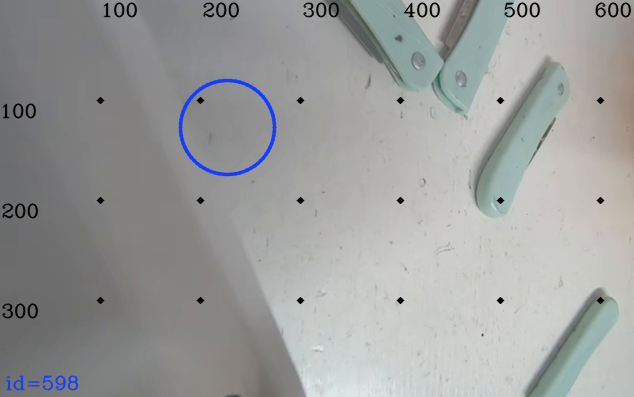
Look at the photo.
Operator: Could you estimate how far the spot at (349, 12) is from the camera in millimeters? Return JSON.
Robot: {"result_mm": 168}
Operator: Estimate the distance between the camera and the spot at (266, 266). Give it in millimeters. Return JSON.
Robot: {"result_mm": 159}
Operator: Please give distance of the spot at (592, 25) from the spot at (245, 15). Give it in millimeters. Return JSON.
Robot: {"result_mm": 237}
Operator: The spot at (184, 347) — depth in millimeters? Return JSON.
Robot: {"result_mm": 149}
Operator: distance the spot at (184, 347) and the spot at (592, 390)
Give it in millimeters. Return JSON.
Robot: {"result_mm": 263}
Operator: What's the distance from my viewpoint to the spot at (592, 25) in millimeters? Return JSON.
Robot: {"result_mm": 251}
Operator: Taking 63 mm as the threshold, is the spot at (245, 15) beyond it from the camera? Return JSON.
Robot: {"result": true}
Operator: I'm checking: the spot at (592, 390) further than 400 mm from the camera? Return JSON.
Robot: {"result": false}
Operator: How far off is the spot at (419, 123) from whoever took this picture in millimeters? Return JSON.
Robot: {"result_mm": 187}
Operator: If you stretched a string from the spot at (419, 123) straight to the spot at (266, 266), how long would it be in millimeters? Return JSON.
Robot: {"result_mm": 85}
